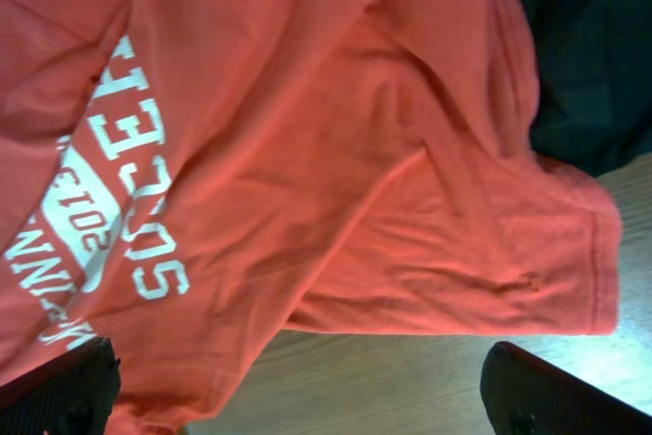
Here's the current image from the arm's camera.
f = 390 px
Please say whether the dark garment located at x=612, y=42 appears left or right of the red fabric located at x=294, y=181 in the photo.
Right.

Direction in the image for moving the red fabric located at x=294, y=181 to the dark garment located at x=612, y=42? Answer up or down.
Up.

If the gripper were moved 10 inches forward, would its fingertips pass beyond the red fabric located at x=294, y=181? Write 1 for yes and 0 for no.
1

